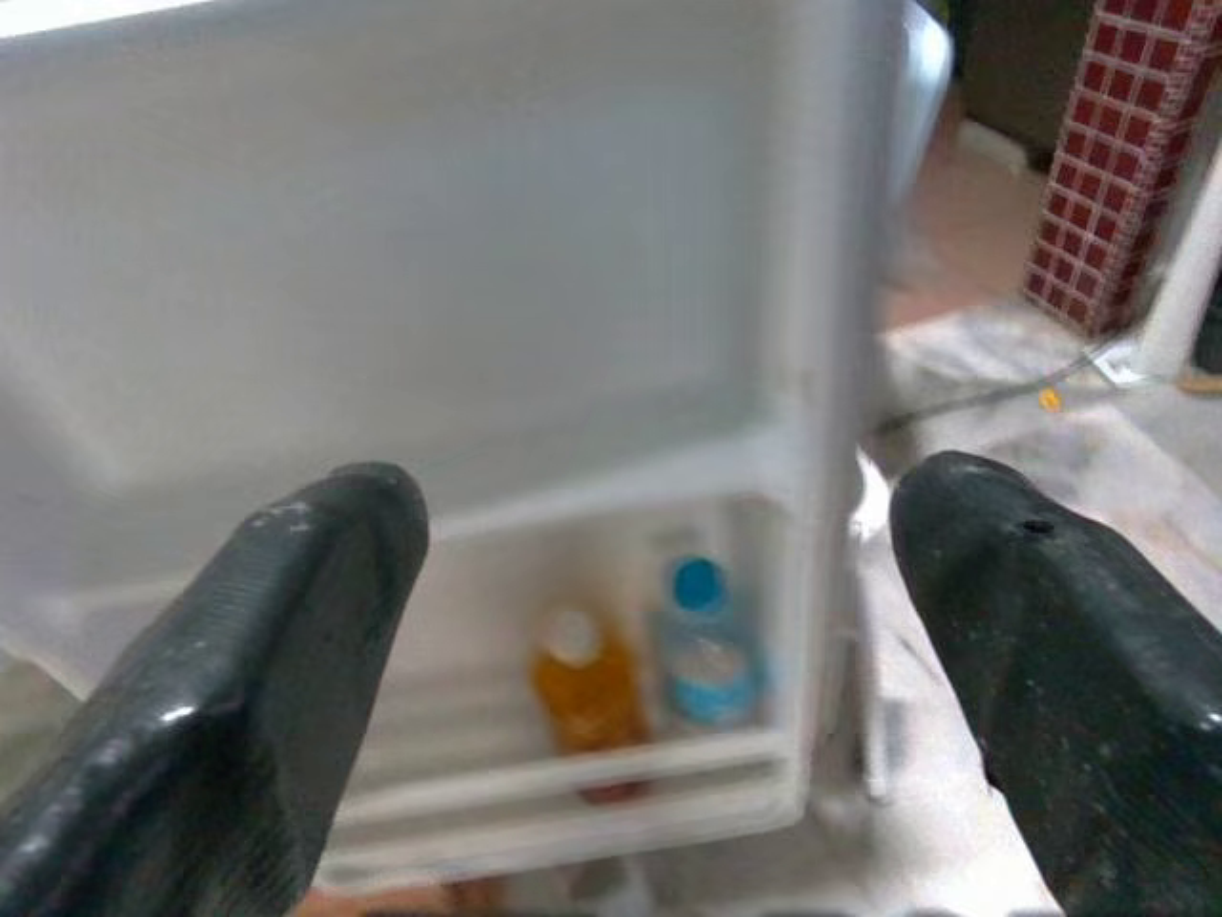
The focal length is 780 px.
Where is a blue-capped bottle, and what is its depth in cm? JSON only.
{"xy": [707, 640], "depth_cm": 47.6}
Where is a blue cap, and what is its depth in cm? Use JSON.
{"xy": [697, 583], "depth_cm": 46.1}
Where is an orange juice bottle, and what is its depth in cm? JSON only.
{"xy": [583, 673], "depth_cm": 48.3}
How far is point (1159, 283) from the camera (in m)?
1.212
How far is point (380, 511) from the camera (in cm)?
8.7
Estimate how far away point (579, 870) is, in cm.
80.4
